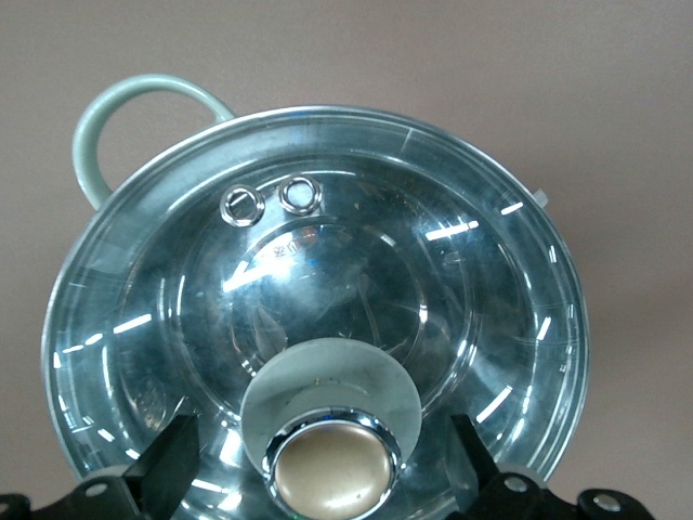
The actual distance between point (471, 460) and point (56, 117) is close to 31.4 centimetres.
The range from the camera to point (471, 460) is 11.7 centimetres.
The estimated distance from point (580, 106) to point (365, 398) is 28.3 centimetres.
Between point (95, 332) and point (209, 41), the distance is 20.0 centimetres.
